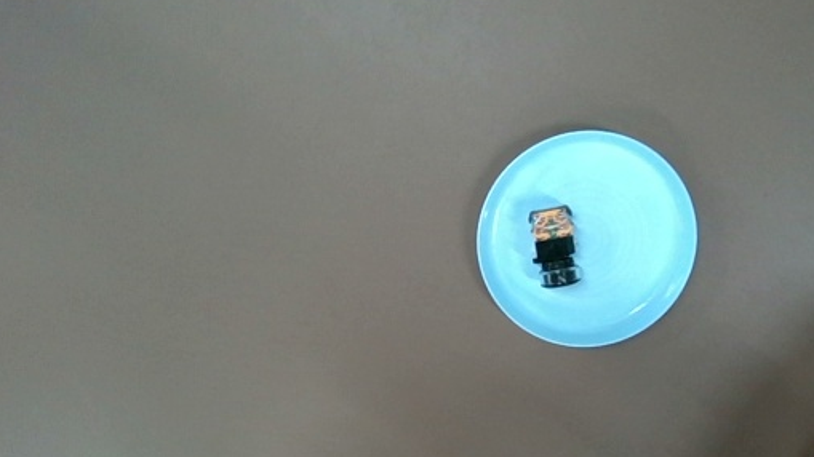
At what distance from the camera does the light blue plate near column 629, row 203 appear?
[a] 532 millimeters
[b] 2218 millimeters
[c] 856 millimeters
[d] 1378 millimeters
[a]

92 millimeters of clearance, enough for the light blue plate near column 629, row 203?
[a] Yes
[b] No
[b]

